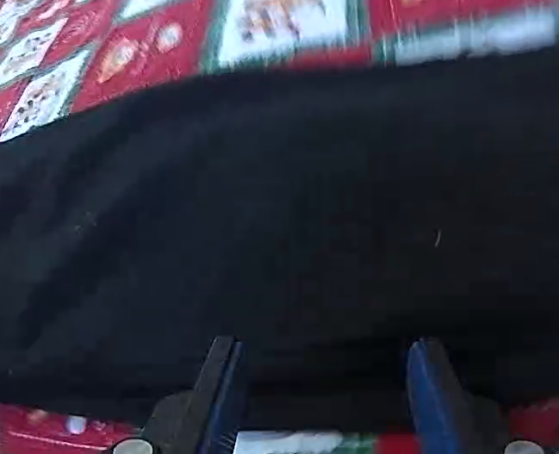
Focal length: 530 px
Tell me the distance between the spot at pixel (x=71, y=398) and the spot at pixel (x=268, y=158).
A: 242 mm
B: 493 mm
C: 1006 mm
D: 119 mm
D
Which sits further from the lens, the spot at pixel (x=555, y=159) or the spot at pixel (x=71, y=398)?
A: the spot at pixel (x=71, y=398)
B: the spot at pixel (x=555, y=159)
A
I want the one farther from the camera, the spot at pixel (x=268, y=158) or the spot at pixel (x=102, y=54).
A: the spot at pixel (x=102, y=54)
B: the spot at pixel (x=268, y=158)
A
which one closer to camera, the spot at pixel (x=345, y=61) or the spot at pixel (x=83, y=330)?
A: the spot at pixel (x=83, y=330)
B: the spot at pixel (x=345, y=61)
A
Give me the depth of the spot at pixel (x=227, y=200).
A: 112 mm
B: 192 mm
B
